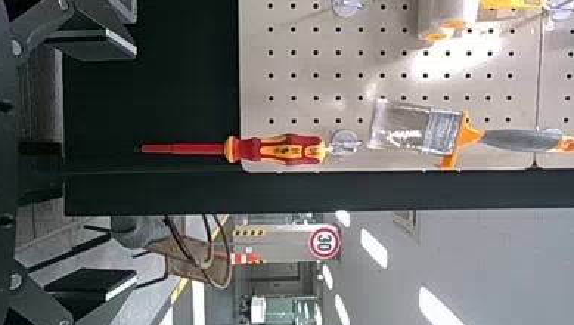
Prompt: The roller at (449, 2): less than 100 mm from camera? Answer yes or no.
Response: No

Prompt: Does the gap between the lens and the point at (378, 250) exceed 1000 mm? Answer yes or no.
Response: Yes

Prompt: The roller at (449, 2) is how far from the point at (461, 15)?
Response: About 18 mm

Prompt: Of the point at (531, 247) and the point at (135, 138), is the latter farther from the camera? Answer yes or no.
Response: No

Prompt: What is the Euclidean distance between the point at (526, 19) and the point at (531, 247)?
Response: About 1054 mm

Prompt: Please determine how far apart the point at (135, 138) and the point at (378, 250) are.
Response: About 2433 mm

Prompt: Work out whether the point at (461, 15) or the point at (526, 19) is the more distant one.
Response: The point at (526, 19)

